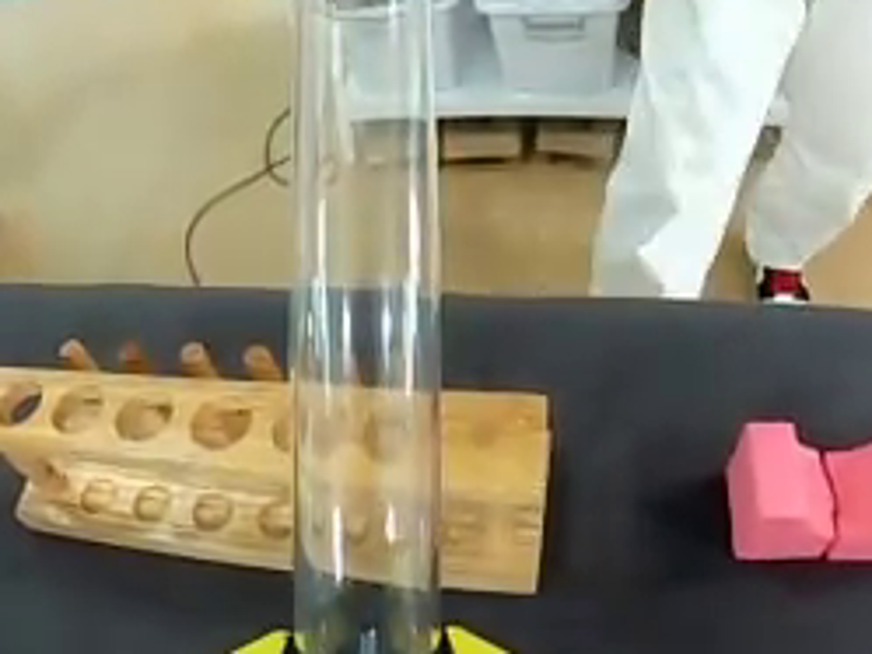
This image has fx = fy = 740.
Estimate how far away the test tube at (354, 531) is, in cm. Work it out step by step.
Actual size ≈ 2.0 cm
Endpoints: (295, 531), (436, 531)
Apparent size = 436 - 295 = 141 px
Depth = focal length · actual size / apparent size = 740 · 2.0 / 141 = 10.5 cm
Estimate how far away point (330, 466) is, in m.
0.10
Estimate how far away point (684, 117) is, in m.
0.77
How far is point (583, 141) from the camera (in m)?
1.55
